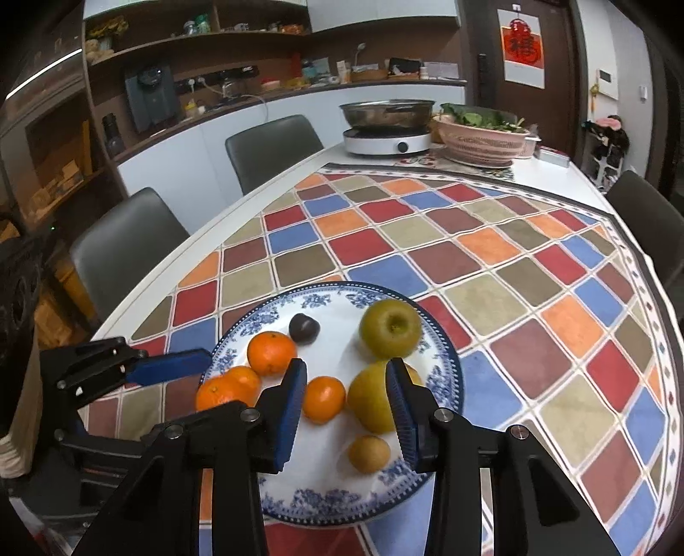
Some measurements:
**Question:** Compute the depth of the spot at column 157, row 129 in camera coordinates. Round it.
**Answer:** 84 cm

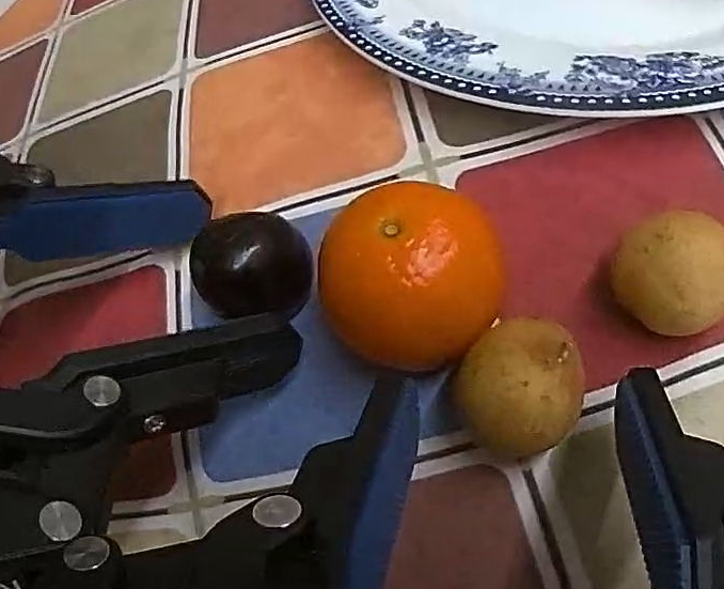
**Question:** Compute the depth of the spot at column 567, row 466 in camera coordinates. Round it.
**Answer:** 13 cm

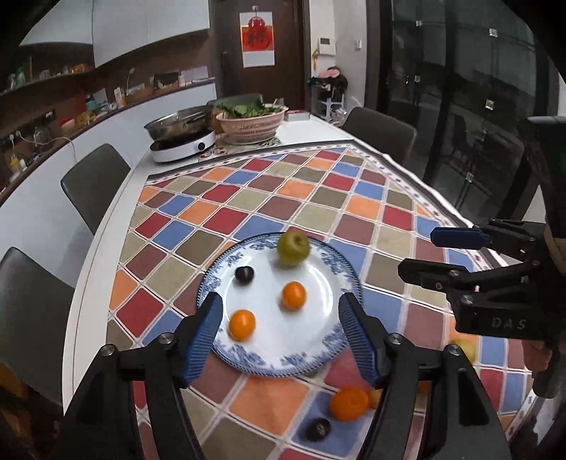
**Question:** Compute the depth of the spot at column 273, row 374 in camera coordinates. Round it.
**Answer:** 20 cm

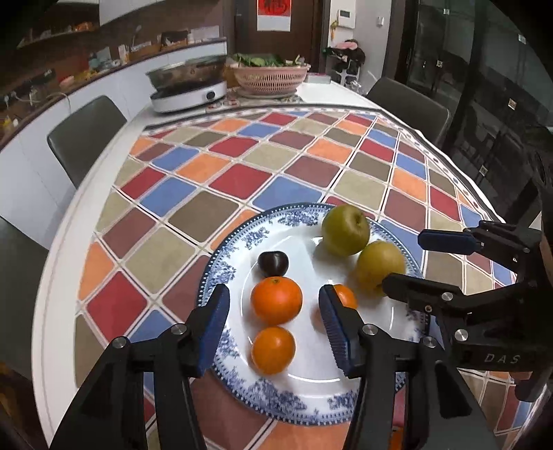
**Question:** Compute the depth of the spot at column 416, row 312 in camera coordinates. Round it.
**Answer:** 16 cm

